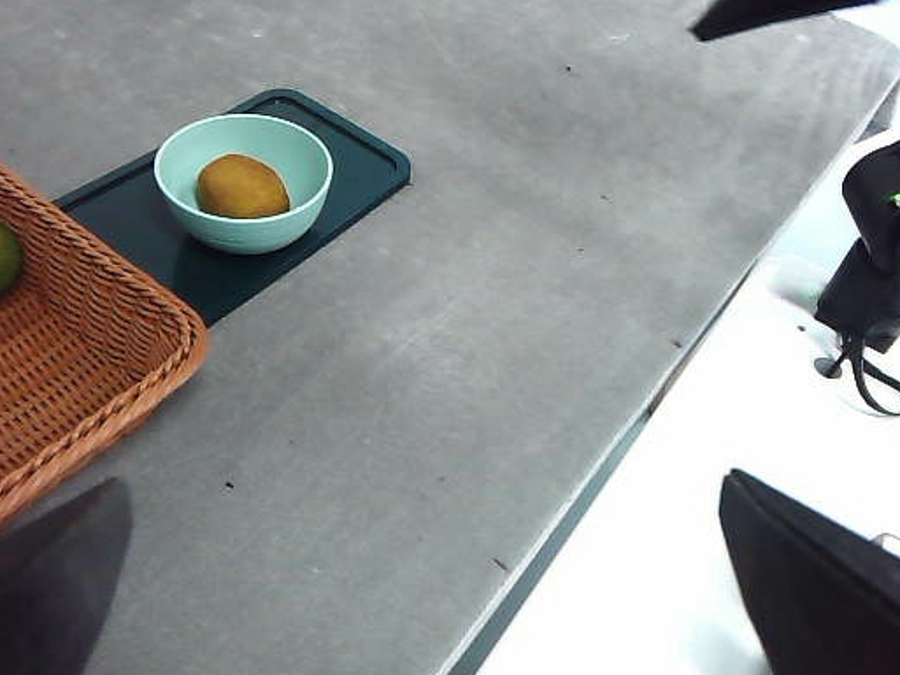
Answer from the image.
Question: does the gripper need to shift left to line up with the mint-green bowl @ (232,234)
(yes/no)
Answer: Yes

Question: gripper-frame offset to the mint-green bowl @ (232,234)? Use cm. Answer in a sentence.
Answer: The hand-frame displacement from the fingertips to the mint-green bowl @ (232,234) is 13 centimeters left, 7 centimeters down and 41 centimeters forward.

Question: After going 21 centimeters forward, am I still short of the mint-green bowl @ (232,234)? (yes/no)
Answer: Yes

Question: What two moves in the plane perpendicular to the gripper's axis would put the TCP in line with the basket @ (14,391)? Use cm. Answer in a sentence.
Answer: In the gripper's own frame, pointing the fingers straight at the basket @ (14,391) calls for a shift of 24 centimeters left and 14 centimeters down.

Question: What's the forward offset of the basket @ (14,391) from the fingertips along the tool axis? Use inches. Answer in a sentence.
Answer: The approach depth from the fingertips to the basket @ (14,391) is about 12 inches.

